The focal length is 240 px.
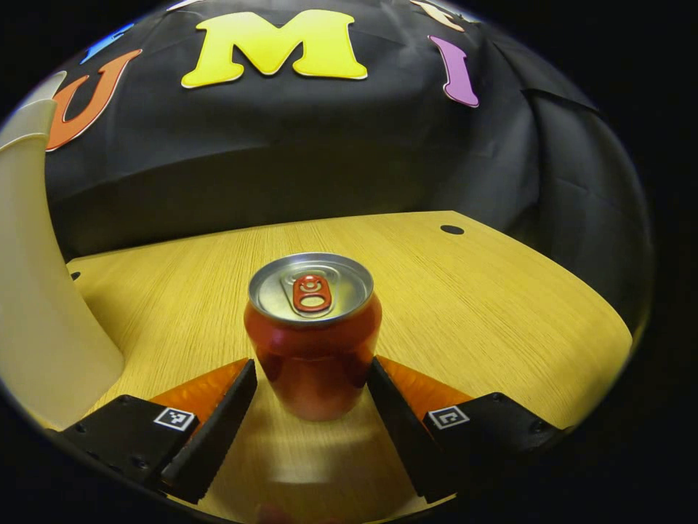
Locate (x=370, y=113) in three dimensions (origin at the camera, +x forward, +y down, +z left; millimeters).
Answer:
(358, -320, -53)

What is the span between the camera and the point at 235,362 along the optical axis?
0.123 m

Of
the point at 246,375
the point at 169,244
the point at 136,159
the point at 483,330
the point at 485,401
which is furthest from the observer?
the point at 169,244

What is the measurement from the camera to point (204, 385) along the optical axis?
0.089m

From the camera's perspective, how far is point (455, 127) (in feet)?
1.424

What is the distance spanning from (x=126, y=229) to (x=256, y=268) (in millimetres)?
339

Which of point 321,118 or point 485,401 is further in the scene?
point 321,118

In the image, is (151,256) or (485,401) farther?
(151,256)

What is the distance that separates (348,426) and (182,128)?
0.488 metres

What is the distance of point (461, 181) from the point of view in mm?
527

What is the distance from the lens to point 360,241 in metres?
0.370

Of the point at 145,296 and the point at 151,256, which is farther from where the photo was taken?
the point at 151,256

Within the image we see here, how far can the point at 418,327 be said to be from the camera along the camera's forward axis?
200 millimetres

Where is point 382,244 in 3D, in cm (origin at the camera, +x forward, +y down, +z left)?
(36.1, -3.2, -5.2)

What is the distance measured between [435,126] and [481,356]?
508 mm

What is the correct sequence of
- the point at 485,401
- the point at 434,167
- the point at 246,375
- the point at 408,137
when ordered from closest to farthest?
the point at 485,401
the point at 246,375
the point at 408,137
the point at 434,167

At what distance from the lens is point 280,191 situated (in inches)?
15.64

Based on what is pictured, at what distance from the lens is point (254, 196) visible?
385 millimetres

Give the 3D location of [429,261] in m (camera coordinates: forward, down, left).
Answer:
(0.313, -0.001, -0.113)

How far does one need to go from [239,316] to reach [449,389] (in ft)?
0.640

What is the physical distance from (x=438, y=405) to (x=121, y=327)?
1.002 feet

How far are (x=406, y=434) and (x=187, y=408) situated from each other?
9.9 centimetres

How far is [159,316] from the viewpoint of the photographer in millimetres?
185
